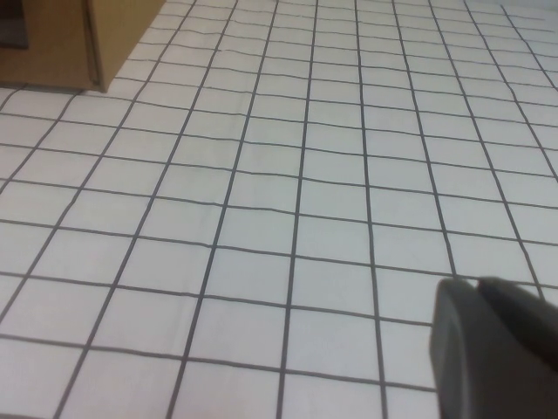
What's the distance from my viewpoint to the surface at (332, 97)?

46.7 centimeters

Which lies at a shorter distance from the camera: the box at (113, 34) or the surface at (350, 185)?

the surface at (350, 185)

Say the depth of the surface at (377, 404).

24.3 centimeters

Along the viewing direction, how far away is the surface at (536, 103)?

48.5 centimeters

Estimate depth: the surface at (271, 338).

26.6 centimeters

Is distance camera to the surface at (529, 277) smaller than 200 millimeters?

no

